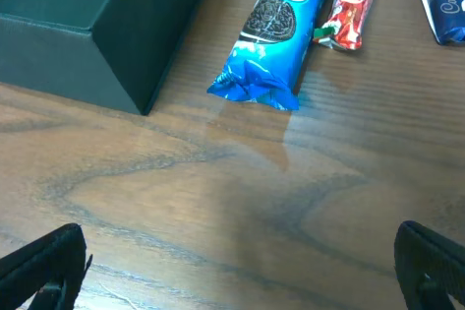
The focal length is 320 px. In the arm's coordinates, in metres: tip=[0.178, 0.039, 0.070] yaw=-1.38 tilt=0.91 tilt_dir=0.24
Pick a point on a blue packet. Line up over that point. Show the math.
Blue packet: at (457, 18)
Going straight down, the gripper lands at: (244, 269)
Error right in the image ≈ 0.144 m
Error up in the image ≈ 0.154 m
Image right, in the arm's axes = (cos(yaw), sin(yaw)) = (cos(-1.38), sin(-1.38)) = (0.190, -0.982)
Image up, in the arm's axes = (-sin(yaw), cos(yaw)) = (0.982, 0.190)
Move = error right × image right + error up × image up = 0.144 × (0.190, -0.982) + 0.154 × (0.982, 0.190) = (0.179, -0.112) m
Target = tip + move = (0.178, 0.039) + (0.179, -0.112) = (0.357, -0.073) m
Length of the move = √(0.179² + (-0.112)²) = 0.211 m
Lined up before the move (within 0.02 m)? 0.211 ≥ 0.02, so no
